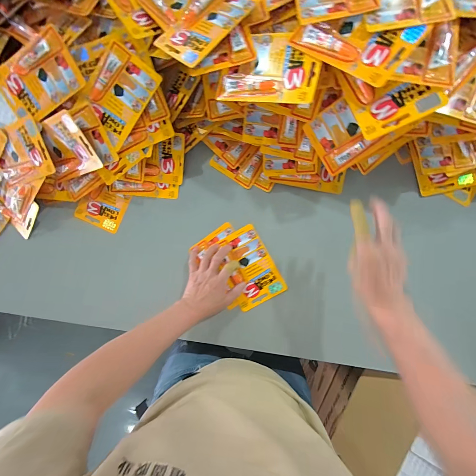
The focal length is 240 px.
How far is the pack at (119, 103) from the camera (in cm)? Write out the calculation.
Endpoints: (154, 69), (109, 140)
Real size: about 15.6 cm
Size in the image = sqrt((154 - 109)^2 + (140 - 69)^2) = 84 px
Distance from the camera = focal length * real size / size in the image = 240 * 15.6 / 84 = 44.6 cm
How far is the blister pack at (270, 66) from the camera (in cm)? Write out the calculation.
Endpoints: (222, 74), (320, 74)
Real size: about 15.6 cm
Size in the image = 320 - 222 = 98 px
Distance from the camera = focal length * real size / size in the image = 240 * 15.6 / 98 = 38.2 cm
